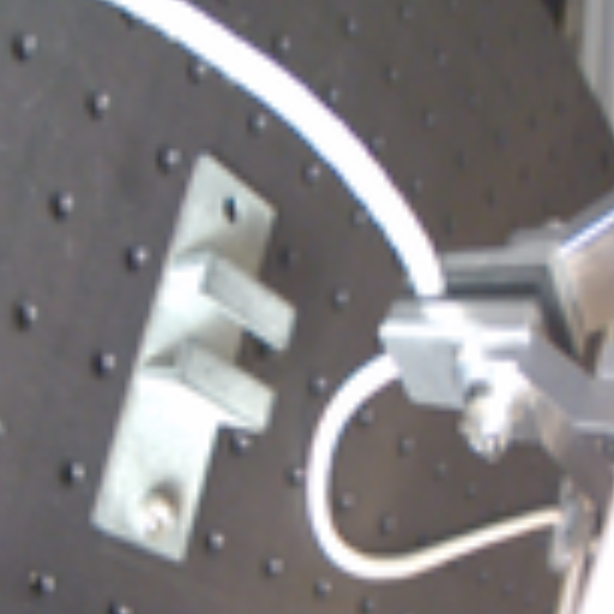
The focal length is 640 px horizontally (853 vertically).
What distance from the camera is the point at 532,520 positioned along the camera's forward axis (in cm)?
29.7

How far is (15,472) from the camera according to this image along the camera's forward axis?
155mm

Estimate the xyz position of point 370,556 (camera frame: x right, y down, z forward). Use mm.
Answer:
(24, 71, 237)

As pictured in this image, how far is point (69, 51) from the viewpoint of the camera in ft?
0.545

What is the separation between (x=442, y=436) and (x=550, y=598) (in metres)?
0.130

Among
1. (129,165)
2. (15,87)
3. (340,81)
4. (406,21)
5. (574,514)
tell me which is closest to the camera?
(15,87)

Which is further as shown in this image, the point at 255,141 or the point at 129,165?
the point at 255,141

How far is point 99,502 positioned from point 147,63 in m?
0.097

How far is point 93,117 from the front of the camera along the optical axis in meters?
0.171

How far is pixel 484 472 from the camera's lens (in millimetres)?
283

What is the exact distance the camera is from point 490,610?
288 millimetres

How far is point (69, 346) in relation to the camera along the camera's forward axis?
166 mm

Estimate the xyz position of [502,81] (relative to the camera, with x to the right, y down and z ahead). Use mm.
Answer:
(96, -83, 299)

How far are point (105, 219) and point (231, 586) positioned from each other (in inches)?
3.74

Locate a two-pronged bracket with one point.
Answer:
(207, 346)

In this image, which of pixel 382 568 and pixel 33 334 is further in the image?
pixel 382 568

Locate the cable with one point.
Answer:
(352, 165)

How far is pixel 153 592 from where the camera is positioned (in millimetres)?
180

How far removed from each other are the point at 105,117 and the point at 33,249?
3.6cm
